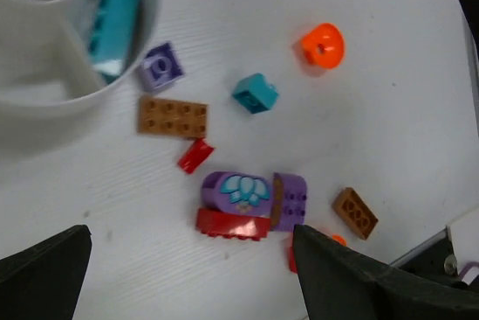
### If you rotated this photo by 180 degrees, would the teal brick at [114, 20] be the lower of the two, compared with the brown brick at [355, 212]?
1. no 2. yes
2

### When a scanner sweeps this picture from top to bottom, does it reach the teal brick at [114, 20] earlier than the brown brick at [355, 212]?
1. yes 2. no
1

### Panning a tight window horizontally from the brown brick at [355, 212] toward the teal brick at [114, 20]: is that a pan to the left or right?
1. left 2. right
1

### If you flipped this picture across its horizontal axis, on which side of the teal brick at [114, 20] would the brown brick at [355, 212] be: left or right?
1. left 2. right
2

